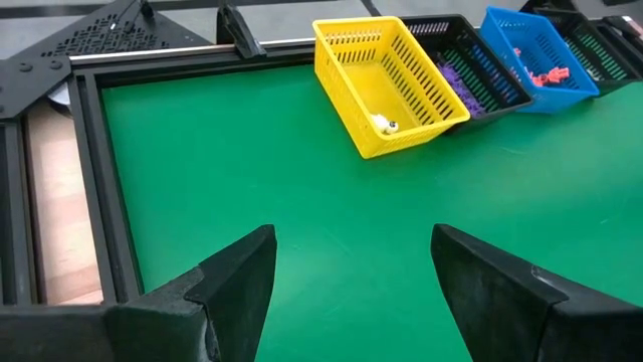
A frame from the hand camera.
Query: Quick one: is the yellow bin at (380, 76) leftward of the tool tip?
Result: Nope
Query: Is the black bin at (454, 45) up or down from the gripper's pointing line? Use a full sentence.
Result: To aim directly at the black bin at (454, 45), the end effector must shift, in its own frame, up.
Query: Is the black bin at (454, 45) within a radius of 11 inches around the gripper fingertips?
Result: Nope
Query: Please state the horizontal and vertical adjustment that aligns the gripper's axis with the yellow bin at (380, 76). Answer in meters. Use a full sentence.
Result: The alignment correction needed for the yellow bin at (380, 76) in the gripper's frame is 0.055 meters right and 0.044 meters up.
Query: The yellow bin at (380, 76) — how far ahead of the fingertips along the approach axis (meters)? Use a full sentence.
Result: The forward distance from the fingertips along the approach axis to the yellow bin at (380, 76) is 0.309 meters.
